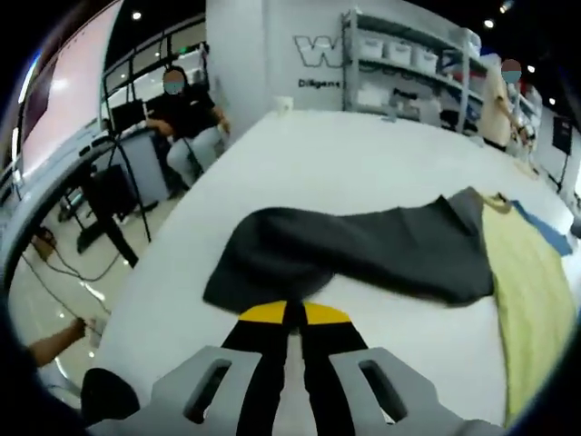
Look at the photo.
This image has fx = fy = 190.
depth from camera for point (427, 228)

7.0in

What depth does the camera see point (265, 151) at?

15.1in

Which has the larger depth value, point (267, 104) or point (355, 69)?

point (267, 104)

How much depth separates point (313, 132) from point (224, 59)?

43.2in

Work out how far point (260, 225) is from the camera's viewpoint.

6.6in

